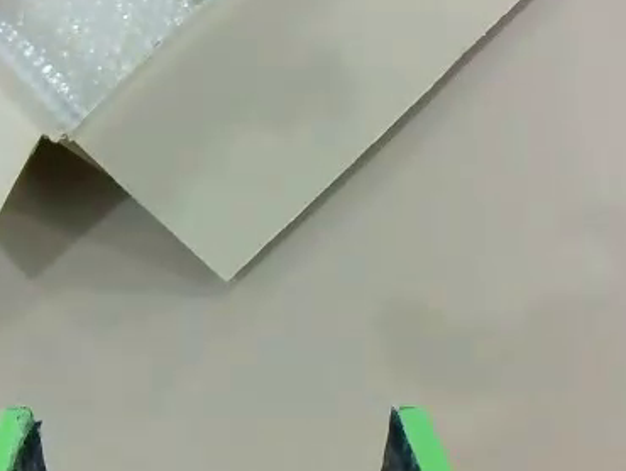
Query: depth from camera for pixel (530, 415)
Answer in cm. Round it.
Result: 36 centimetres
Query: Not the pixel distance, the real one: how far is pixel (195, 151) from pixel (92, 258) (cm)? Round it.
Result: 11 centimetres
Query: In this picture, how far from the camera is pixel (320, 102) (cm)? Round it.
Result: 34 centimetres
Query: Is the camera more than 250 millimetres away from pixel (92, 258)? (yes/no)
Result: yes
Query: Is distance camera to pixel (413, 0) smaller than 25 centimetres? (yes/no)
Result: no
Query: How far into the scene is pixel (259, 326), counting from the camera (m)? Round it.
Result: 0.37 metres
